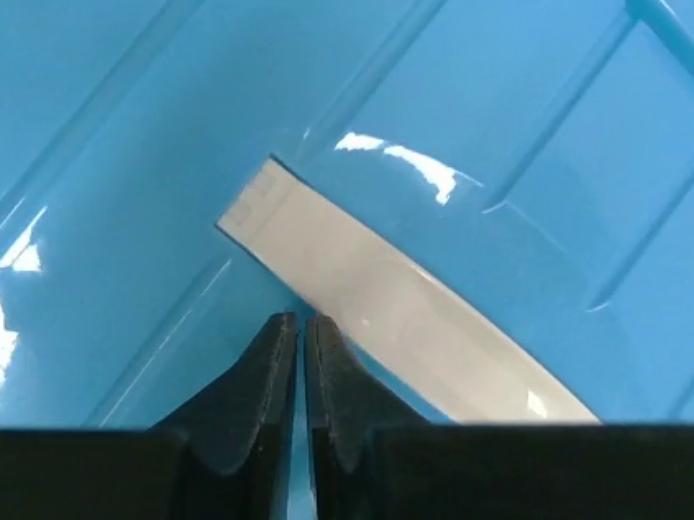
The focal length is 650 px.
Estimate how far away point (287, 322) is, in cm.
13.6
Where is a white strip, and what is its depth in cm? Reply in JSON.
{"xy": [401, 301], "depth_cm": 14.7}
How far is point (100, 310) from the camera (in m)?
0.134
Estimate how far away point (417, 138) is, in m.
0.143
